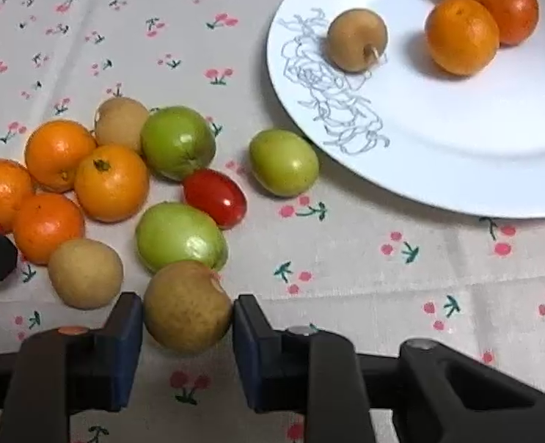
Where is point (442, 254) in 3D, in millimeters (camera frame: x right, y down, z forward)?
(61, 12, 188)

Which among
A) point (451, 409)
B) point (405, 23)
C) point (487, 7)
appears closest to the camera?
point (451, 409)

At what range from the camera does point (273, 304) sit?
190 mm

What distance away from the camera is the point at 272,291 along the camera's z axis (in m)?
0.193

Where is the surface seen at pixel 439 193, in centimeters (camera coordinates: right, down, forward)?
(6.0, -0.9, 18.8)

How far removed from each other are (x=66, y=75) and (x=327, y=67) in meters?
0.153

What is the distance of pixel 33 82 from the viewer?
29.4 cm

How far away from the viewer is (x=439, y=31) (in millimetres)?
216

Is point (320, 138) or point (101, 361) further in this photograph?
point (320, 138)

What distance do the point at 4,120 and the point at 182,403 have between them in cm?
20.0

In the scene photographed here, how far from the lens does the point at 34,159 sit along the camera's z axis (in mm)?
219

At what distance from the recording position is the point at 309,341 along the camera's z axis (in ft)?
0.341

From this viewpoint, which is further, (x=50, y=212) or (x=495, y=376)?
(x=50, y=212)

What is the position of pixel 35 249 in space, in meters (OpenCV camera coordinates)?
(-0.094, 0.012, 0.203)

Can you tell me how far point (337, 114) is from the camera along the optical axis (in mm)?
219

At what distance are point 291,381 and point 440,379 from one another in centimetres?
3.1

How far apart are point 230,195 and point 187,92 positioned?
0.273 ft

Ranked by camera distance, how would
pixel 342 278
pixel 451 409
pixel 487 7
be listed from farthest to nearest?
pixel 487 7 > pixel 342 278 > pixel 451 409

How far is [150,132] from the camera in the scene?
0.218 meters

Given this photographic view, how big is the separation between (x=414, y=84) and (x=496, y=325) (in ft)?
0.376

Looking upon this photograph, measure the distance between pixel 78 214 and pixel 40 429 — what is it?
0.161 m

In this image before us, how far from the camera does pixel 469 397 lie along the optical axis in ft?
0.273

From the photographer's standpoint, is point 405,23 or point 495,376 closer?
point 495,376
